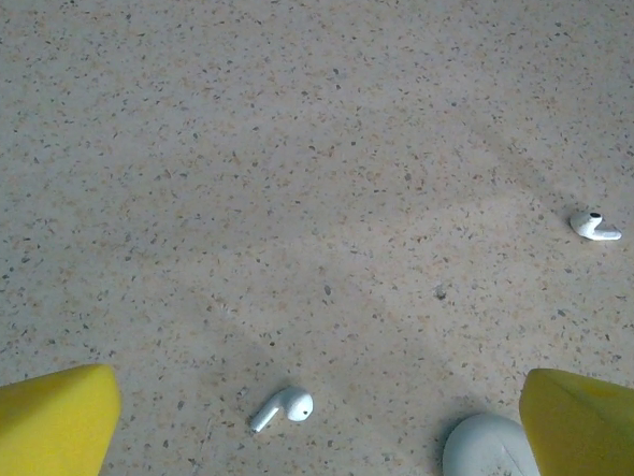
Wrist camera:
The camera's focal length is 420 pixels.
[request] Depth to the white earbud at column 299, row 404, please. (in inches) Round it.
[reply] That's 8in.
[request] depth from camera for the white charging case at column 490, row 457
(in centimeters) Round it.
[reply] Around 20cm.
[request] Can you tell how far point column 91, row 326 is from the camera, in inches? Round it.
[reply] 8in from the camera.
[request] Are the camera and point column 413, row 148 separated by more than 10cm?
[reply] yep
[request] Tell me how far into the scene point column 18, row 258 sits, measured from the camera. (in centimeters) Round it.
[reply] Approximately 22cm.
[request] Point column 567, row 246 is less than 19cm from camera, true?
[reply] nope
